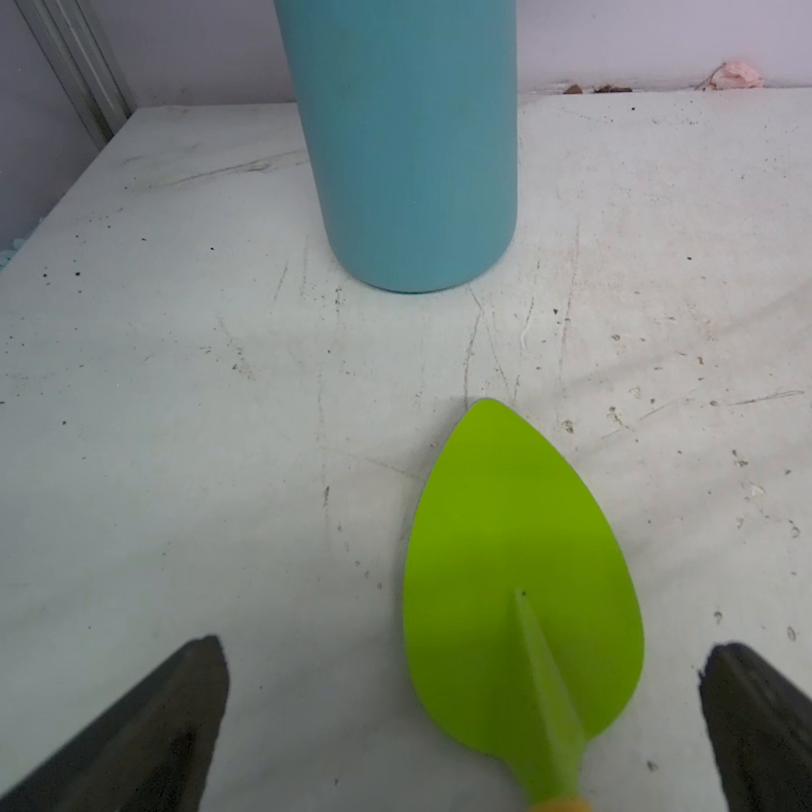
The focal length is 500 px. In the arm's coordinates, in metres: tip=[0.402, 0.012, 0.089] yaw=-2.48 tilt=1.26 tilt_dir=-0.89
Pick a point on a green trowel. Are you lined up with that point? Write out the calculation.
Green trowel: pixel (512, 550)
Going straight down, the gripper lands at: (481, 744)
Gap right in the image: about 0.011 m
Gap up in the image: about 0.046 m
Image right, in the arm's axes = (cos(yaw), sin(yaw)) = (cos(-2.48), sin(-2.48)) = (-0.789, -0.614)
Image up, in the arm's axes = (-sin(yaw), cos(yaw)) = (0.614, -0.789)
Move = gap right * image right + gap up * image up = 0.011 * (-0.789, -0.614) + 0.046 * (0.614, -0.789) = (0.020, -0.043) m
Goal = tip + move = (0.402, 0.012) + (0.020, -0.043) = (0.422, -0.031) m
Length of the move = sqrt(0.020^2 + (-0.043)^2) = 0.047 m
Lined up (within 0.02 m)? 0.047 >= 0.02, so no
